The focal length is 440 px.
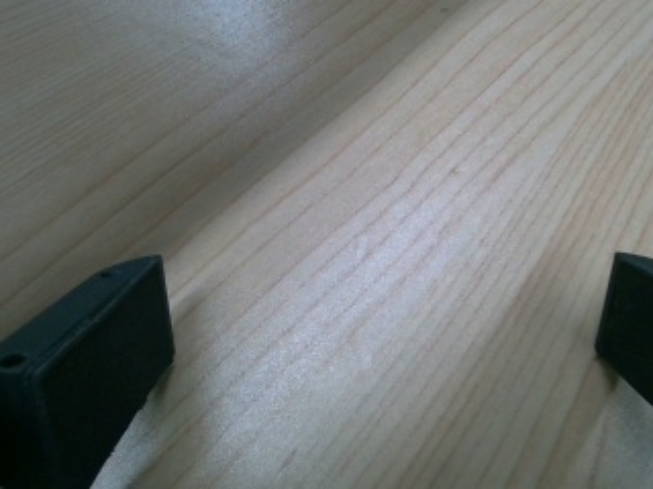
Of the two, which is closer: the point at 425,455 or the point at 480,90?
the point at 425,455

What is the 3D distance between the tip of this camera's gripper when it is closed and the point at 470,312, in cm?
2.7

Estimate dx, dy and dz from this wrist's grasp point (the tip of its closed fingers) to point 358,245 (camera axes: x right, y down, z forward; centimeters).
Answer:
(-0.3, -0.7, 1.0)

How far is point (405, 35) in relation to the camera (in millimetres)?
161

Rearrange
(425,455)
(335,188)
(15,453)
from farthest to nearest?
1. (335,188)
2. (425,455)
3. (15,453)

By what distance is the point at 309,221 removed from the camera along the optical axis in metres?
0.126

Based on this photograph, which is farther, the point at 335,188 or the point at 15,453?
the point at 335,188

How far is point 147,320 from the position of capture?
0.081 metres

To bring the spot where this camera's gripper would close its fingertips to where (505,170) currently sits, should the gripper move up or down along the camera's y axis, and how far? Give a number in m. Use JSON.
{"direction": "up", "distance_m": 0.031}

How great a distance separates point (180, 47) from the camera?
159mm

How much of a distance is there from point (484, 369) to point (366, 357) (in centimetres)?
2.9

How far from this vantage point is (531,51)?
158mm

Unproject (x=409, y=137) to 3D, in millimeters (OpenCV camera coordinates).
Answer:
(26, -34, 140)

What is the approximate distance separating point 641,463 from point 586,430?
0.013 metres

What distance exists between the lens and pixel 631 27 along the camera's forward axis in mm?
164

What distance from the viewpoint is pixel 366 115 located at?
144 millimetres

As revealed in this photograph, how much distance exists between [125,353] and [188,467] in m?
0.035

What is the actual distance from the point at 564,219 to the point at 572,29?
0.281ft

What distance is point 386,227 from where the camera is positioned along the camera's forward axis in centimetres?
12.6

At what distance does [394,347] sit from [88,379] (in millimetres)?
69

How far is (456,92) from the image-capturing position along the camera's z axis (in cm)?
14.8

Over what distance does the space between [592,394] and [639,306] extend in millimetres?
37

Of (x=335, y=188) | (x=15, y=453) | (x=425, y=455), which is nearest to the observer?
(x=15, y=453)

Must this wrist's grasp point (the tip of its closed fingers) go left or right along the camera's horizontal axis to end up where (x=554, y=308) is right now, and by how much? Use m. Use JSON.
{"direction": "right", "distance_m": 0.048}

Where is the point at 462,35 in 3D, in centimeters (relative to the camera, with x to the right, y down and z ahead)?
(5.0, -7.7, 16.1)

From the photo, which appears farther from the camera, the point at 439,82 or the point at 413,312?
the point at 439,82

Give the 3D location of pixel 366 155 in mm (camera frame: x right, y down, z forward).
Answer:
(12, -27, 137)
